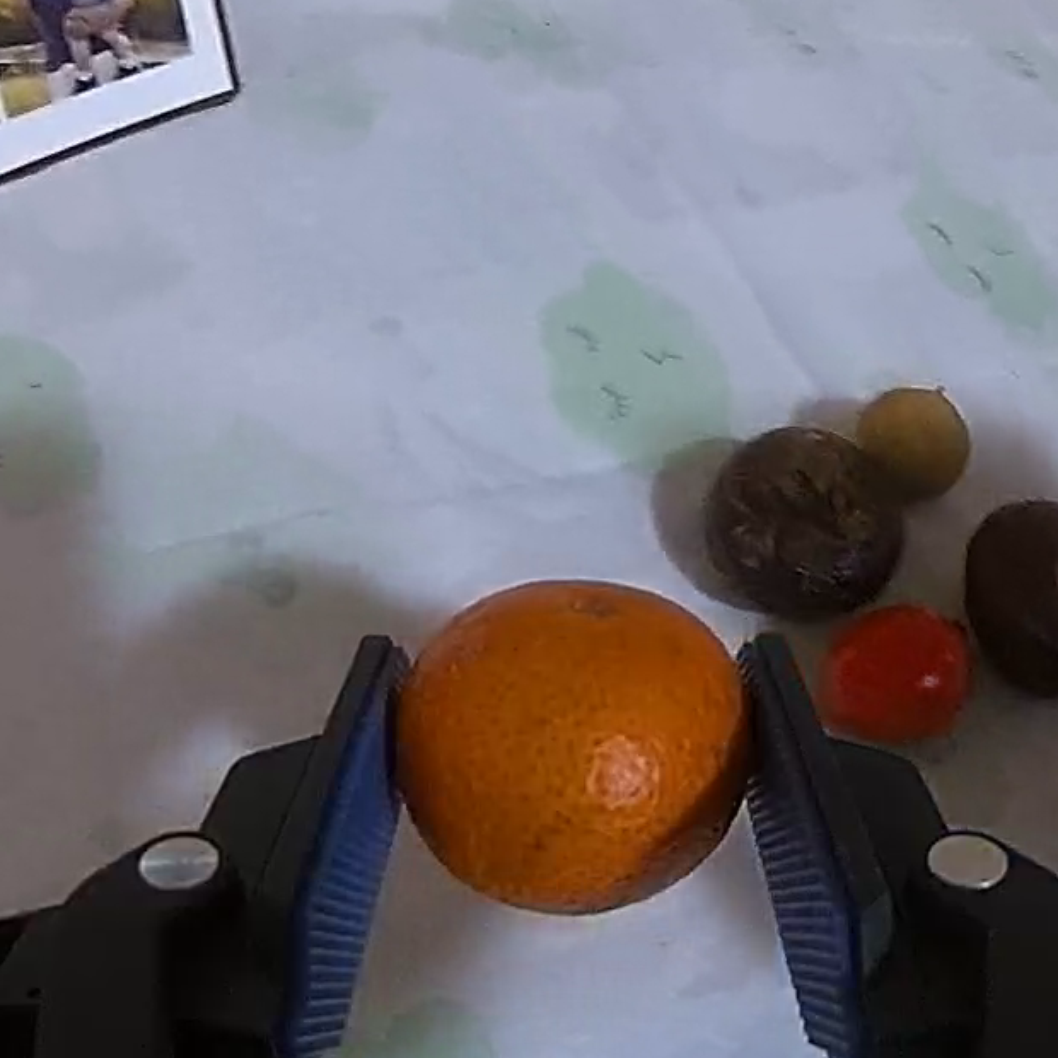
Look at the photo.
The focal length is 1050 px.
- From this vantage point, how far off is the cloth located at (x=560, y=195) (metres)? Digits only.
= 0.303
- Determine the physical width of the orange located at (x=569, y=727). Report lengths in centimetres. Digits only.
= 3.5
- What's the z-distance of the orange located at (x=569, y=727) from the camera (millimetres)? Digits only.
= 95
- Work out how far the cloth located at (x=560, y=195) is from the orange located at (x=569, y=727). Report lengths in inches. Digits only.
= 8.9
